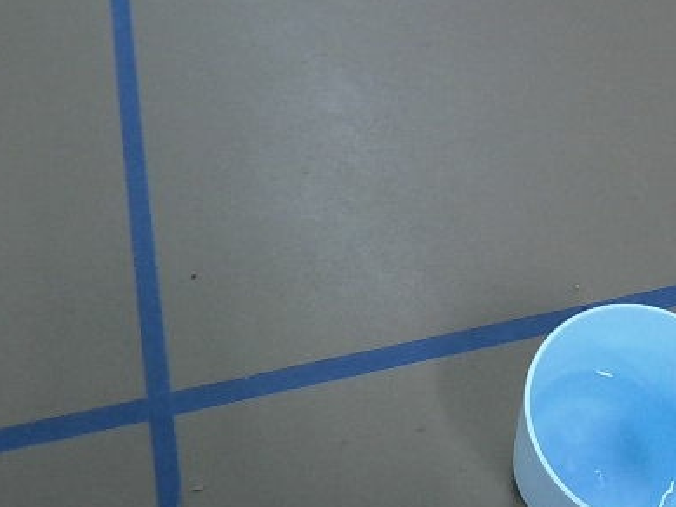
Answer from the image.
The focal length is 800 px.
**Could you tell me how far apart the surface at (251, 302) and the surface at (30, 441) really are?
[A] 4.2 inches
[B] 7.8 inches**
A

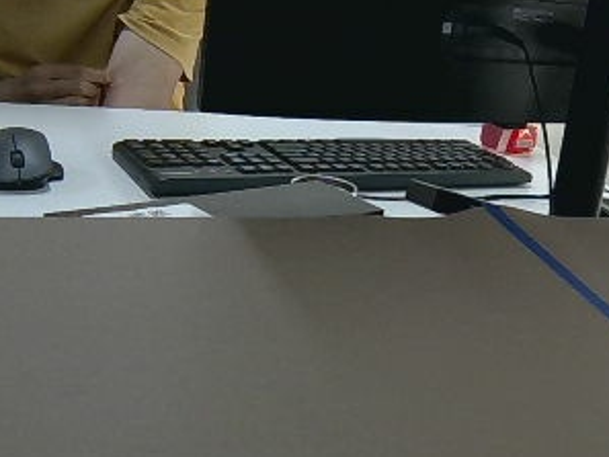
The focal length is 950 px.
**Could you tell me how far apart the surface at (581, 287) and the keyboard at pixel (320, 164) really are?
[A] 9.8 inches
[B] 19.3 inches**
B

